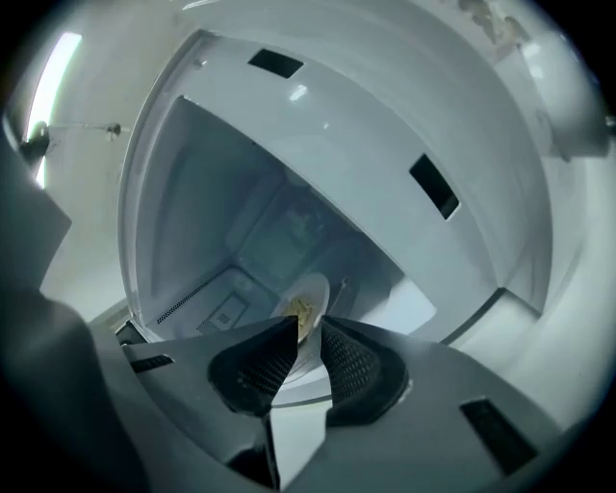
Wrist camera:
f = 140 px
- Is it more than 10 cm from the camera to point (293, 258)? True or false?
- True.
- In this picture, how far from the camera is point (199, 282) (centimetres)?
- 24.4 cm.
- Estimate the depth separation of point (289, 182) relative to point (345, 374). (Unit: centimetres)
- 21.4 cm.
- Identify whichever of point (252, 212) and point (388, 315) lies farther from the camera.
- Point (252, 212).
